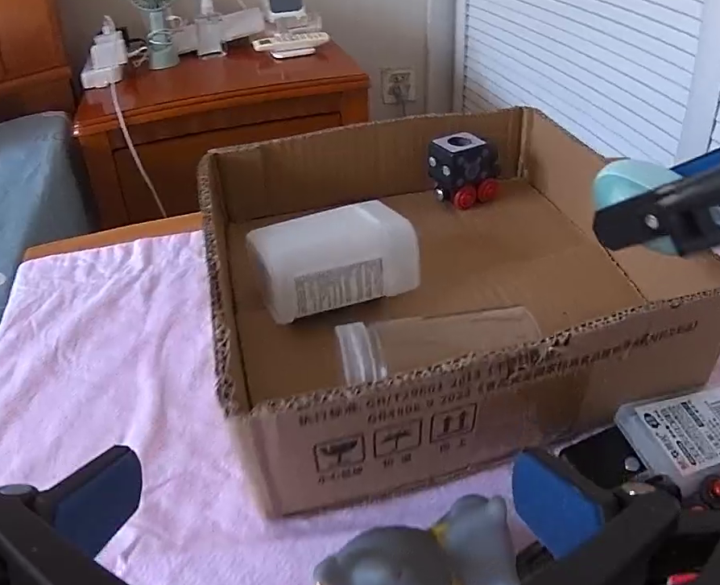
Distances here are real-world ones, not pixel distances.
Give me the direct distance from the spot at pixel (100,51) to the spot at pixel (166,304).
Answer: 77.1 cm
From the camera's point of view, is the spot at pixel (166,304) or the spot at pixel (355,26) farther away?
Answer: The spot at pixel (355,26)
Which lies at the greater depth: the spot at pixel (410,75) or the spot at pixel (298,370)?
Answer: The spot at pixel (410,75)
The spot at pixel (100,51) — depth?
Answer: 92.1 cm
